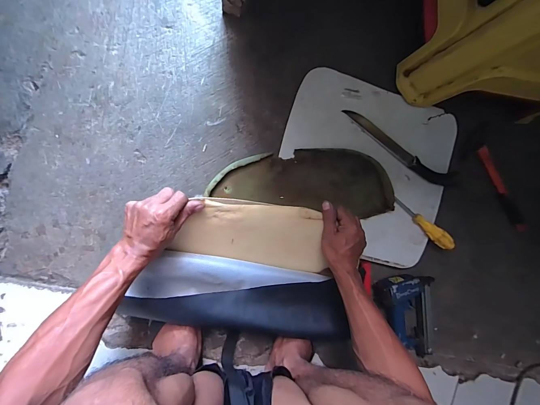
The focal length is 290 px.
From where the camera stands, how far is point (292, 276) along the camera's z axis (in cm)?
56.8

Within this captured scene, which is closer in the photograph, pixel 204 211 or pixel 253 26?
pixel 204 211

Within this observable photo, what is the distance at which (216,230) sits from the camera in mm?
522

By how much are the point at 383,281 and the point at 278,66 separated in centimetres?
51.1

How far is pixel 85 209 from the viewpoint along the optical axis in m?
0.55

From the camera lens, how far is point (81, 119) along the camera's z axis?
543 millimetres

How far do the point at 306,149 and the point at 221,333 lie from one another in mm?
425

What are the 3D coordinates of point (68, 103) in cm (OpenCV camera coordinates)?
(-37.1, -18.1, 53.6)

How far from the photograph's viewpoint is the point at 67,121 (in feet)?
1.76

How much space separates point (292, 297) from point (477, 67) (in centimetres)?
52.1

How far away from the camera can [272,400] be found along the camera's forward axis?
417mm

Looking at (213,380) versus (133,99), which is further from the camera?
(133,99)

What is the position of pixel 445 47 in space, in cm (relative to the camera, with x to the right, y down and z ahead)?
(30.7, -27.1, 51.0)

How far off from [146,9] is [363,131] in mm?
489

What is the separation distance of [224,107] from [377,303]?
54.2 cm

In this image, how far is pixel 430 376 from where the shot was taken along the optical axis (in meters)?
0.72

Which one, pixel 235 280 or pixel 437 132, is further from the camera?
pixel 437 132

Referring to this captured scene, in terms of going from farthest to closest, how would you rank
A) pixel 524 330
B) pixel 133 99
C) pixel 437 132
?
pixel 524 330 → pixel 437 132 → pixel 133 99

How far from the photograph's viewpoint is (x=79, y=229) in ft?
1.82

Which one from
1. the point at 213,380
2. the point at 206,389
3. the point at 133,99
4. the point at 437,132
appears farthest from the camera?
the point at 437,132

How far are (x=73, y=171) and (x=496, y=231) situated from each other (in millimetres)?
954

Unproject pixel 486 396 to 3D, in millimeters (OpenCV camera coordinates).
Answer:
(561, 502, 755)

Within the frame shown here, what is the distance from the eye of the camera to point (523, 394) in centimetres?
77.9
